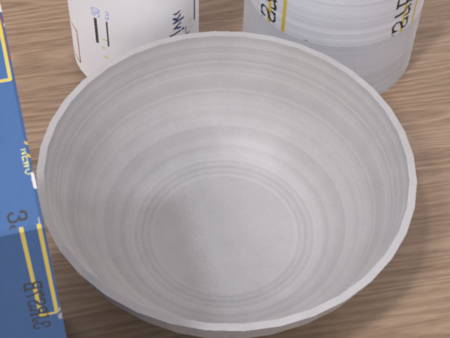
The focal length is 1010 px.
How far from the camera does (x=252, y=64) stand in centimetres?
45.8

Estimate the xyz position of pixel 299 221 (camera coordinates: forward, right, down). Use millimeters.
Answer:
(448, 33, 23)

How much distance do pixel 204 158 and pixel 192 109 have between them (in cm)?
2.3

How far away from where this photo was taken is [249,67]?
0.459m

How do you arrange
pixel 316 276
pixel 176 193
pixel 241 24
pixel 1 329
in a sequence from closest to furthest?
pixel 1 329, pixel 316 276, pixel 176 193, pixel 241 24

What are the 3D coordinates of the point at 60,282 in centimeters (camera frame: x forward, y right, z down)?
(43.0, -7.0, 4.9)

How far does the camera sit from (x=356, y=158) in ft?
1.448

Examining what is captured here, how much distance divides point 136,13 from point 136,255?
0.108 meters

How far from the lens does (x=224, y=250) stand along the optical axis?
43.8 centimetres

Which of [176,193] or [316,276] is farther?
[176,193]

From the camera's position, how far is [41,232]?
0.775 feet

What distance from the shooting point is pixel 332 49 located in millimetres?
468

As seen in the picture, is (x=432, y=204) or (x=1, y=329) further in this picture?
(x=432, y=204)

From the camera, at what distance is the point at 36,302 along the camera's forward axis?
259 mm

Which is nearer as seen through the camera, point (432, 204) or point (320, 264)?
point (320, 264)

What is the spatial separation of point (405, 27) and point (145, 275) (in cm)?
17.0

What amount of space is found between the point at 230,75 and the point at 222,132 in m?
0.027

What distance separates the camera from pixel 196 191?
45.7 centimetres

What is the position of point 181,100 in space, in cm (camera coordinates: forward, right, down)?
(46.2, -2.0, -3.2)

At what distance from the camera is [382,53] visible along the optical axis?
47.7 cm

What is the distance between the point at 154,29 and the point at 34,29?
0.306 feet

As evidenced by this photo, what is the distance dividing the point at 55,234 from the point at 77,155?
5.7 cm

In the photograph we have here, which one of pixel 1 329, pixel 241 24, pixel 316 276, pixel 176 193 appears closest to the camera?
pixel 1 329
